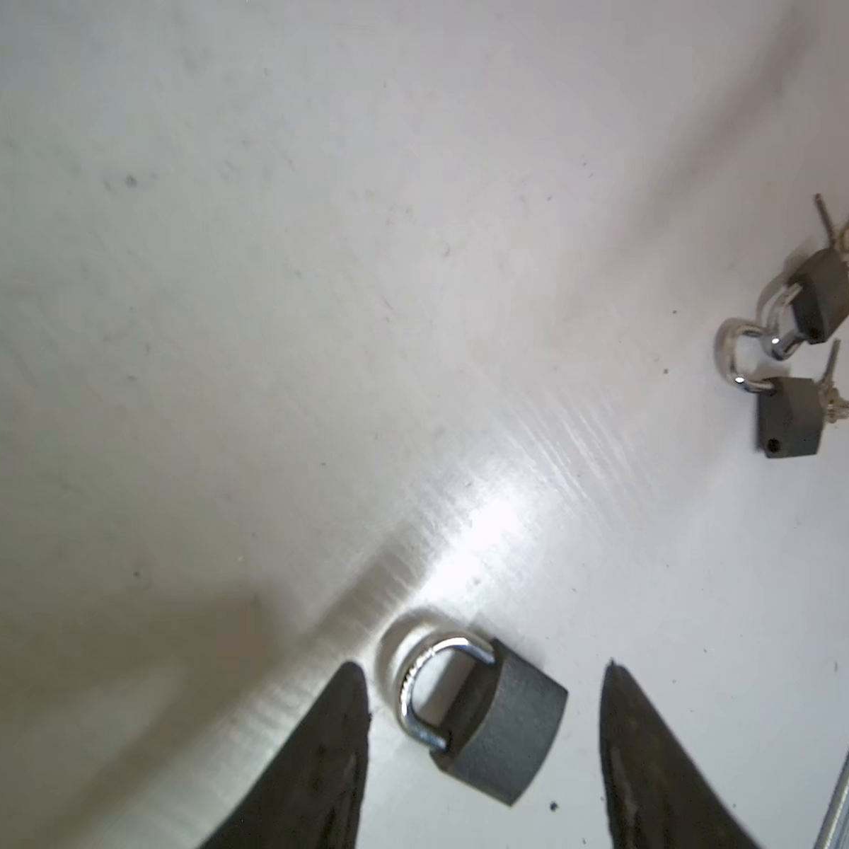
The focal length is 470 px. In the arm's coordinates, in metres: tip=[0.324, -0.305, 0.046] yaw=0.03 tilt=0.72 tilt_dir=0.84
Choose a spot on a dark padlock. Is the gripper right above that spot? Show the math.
Dark padlock: pixel (490, 741)
Spot straight below the gripper: (415, 638)
Error right in the picture ≈ 0.016 m
Error up in the picture ≈ -0.024 m
Picture right, in the arm's axes = (cos(yaw), sin(yaw)) = (cos(0.03), sin(0.03)) = (1.000, 0.030)
Picture up, in the arm's axes = (-sin(yaw), cos(yaw)) = (-0.030, 1.000)
Move = error right × picture right + error up × picture up = 0.016 × (1.000, 0.030) + (-0.024) × (-0.030, 1.000) = (0.017, -0.024) m
Goal = tip + move = (0.324, -0.305) + (0.017, -0.024) = (0.341, -0.329) m
Length of the move = √(0.017² + (-0.024)²) = 0.029 m
Lined up (within 0.02 m)? 0.029 ≥ 0.02, so no
